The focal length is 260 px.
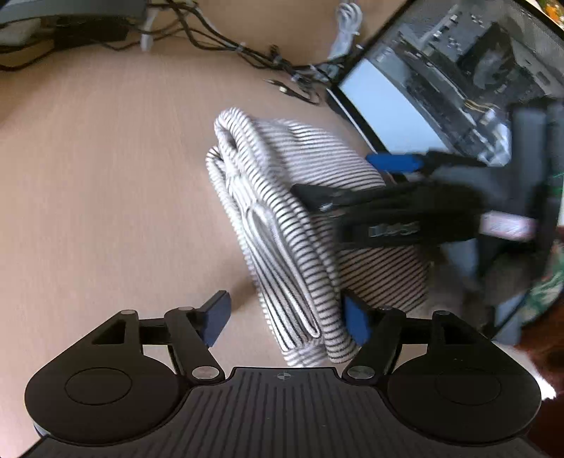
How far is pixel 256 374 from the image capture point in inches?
2.38

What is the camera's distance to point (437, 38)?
26.6 cm

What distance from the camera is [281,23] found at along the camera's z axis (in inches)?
14.07

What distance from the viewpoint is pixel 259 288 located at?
6.91 inches

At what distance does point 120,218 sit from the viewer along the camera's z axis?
0.156 m

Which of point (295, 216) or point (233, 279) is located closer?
point (295, 216)

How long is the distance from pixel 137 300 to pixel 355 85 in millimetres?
462

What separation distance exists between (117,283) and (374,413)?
151 mm

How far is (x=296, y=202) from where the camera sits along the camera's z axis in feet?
0.521

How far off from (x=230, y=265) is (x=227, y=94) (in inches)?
9.03

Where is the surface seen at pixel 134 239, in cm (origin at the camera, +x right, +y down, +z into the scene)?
(-9.7, 0.3, 15.6)

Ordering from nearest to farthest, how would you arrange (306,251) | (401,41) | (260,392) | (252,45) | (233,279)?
(260,392) < (306,251) < (233,279) < (401,41) < (252,45)

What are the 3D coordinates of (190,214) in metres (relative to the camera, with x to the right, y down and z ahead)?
(-0.068, -0.016, 0.190)

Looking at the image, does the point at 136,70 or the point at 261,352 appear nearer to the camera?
the point at 261,352

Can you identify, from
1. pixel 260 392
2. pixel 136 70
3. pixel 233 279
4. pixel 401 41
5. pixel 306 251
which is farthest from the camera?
pixel 401 41

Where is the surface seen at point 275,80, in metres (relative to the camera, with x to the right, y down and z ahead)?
(-0.011, -0.259, 0.390)

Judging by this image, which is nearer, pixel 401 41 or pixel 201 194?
pixel 201 194

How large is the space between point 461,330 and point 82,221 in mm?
209

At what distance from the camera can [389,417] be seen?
43mm

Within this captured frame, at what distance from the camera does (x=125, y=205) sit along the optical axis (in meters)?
0.163

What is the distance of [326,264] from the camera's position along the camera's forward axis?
14.8 centimetres

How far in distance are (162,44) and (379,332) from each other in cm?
42.9

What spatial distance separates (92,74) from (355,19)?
43.2 centimetres
